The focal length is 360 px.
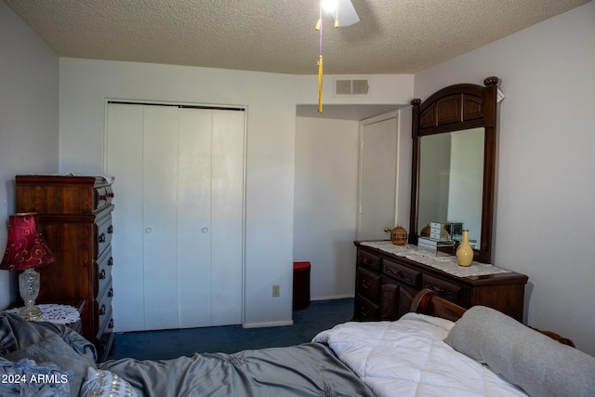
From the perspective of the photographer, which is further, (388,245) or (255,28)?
(388,245)

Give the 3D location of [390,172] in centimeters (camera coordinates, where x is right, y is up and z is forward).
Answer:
(96, 27, 374)

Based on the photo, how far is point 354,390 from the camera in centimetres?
124

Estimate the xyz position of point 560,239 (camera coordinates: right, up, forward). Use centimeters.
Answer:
(151, -23, 208)

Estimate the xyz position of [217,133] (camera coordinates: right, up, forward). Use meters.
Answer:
(-0.76, 0.61, 3.42)

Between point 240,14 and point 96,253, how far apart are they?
5.86 ft

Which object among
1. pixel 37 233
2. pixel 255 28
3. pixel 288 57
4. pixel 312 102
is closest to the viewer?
pixel 37 233

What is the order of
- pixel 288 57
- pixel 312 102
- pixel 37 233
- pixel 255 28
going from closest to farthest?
pixel 37 233, pixel 255 28, pixel 288 57, pixel 312 102

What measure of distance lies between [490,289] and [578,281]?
0.43m

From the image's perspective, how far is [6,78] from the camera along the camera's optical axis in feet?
7.02

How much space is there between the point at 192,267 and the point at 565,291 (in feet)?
9.34

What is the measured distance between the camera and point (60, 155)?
3.07 m

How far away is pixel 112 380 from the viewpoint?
1.17 m

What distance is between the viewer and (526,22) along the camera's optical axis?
2.23 m

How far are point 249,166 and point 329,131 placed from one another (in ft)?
4.02

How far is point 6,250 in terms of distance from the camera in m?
1.90

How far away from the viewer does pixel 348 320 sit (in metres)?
3.65

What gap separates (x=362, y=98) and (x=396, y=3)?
1477mm

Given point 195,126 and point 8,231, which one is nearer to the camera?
point 8,231

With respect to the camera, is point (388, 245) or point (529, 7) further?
point (388, 245)

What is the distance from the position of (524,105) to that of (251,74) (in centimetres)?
226

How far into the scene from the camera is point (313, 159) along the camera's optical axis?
4.22 m

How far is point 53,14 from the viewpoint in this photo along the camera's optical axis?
7.40ft
